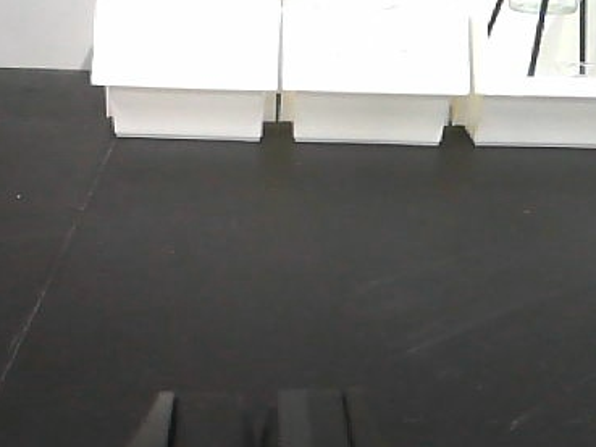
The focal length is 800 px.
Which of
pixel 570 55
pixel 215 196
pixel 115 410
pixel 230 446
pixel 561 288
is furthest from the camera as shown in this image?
pixel 570 55

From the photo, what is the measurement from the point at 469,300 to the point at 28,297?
254mm

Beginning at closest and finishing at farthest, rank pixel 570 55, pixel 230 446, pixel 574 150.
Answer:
pixel 230 446 → pixel 574 150 → pixel 570 55

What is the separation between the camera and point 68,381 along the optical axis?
380mm

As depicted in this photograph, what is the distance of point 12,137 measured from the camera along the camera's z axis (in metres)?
0.667

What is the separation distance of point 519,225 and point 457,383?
19.9 centimetres

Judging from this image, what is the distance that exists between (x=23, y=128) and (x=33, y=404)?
38.4cm

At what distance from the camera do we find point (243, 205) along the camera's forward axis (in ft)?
1.878

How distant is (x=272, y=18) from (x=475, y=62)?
0.561 ft

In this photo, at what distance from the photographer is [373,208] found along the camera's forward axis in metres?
0.578

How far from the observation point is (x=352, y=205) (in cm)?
58.2

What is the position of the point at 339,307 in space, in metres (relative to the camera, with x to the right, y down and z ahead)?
(0.024, 0.048, 0.456)

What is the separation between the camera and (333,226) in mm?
547

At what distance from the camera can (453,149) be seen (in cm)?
69.3

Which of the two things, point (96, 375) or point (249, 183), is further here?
point (249, 183)

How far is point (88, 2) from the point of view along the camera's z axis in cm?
83.0

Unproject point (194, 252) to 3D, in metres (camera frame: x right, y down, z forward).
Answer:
(-0.066, 0.019, 0.505)

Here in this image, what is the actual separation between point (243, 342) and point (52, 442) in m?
0.114

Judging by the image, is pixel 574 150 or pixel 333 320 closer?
pixel 333 320

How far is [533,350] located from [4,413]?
268 mm

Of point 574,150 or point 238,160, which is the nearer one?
point 238,160

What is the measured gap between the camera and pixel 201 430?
4.03 inches

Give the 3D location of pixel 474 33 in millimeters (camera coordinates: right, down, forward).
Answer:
(145, -158, 675)
